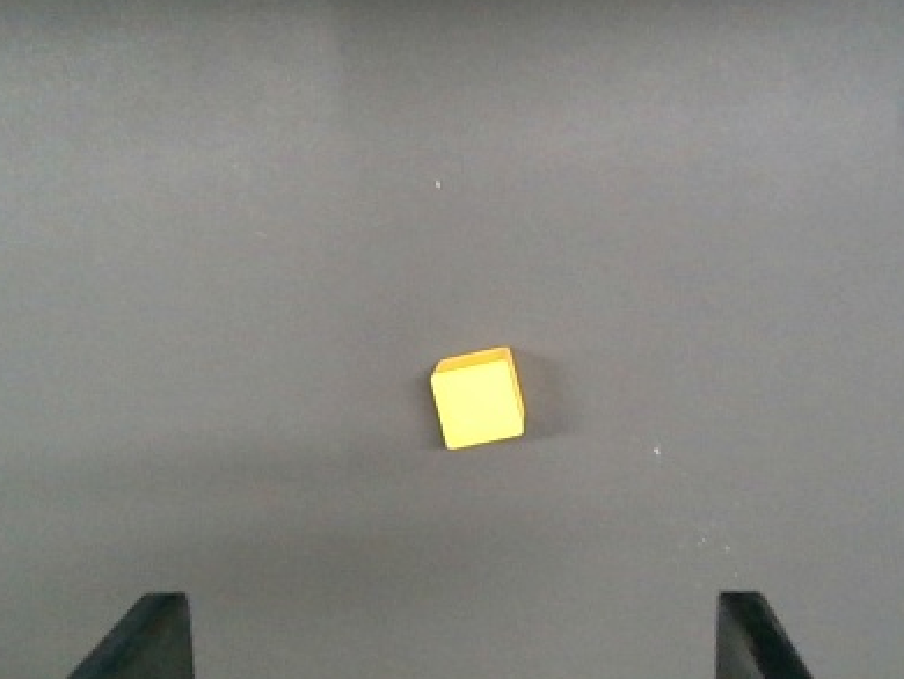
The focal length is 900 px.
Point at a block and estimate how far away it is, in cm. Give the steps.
Pixel: (478, 399)
Endpoints: (434, 407), (522, 389)
Size in pixels = √((522 − 434)² + (407 − 389)²) = 90 px
True size ≈ 5.7 cm
Depth = focal length × true size / size in pixels = 900 × 5.7 / 90 = 57.0 cm
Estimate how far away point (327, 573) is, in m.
0.645
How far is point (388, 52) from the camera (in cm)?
59.3
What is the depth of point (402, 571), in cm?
64.2
